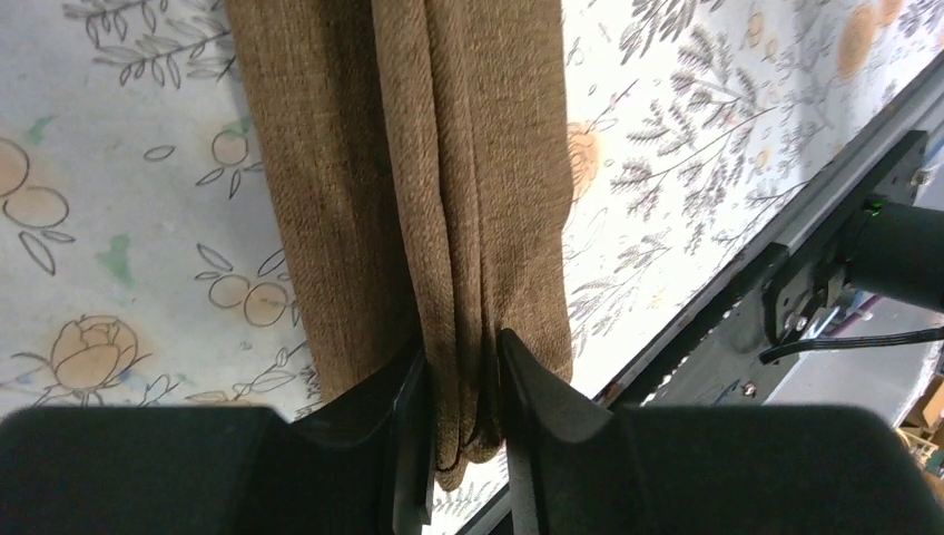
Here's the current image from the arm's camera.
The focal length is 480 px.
### how far left or right do the fingers have to go to be in line with the fabric located at (428, 205)
Reply in plain English.
Measured sideways from the fingers, the position of the fabric located at (428, 205) is 0.009 m to the left.

